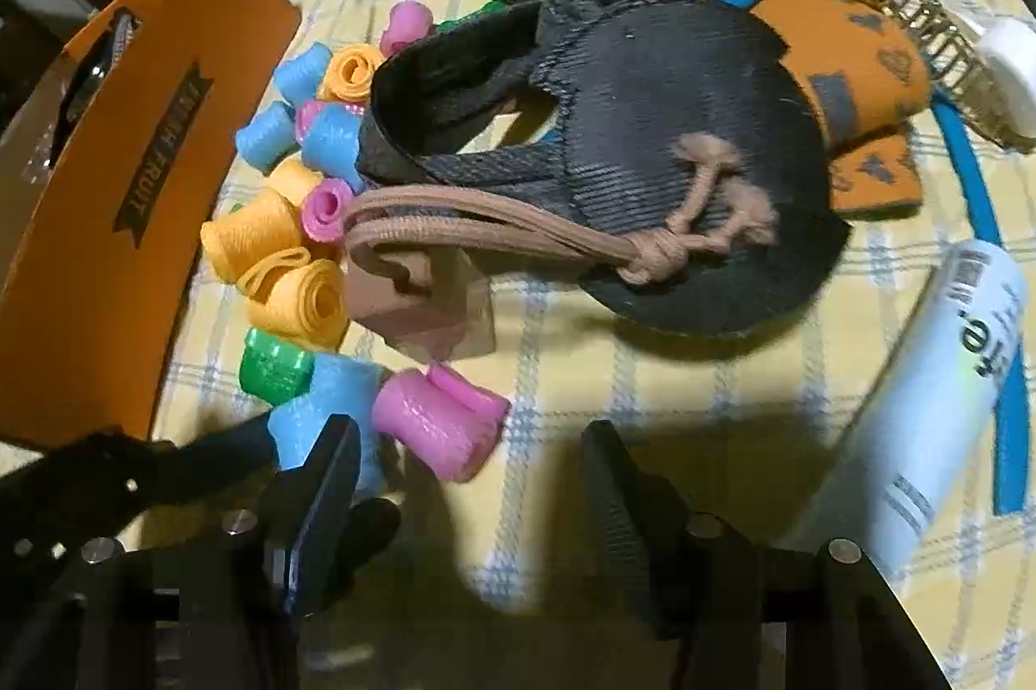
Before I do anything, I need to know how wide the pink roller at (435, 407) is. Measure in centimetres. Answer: Somewhere near 3.7 centimetres.
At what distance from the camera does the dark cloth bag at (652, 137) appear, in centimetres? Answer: It's about 10.3 centimetres away.
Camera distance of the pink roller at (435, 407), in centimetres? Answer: The pink roller at (435, 407) sits about 13.8 centimetres away.
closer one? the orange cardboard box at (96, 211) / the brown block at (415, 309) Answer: The brown block sits closer.
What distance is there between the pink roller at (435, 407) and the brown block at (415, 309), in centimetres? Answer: About 3.2 centimetres apart.
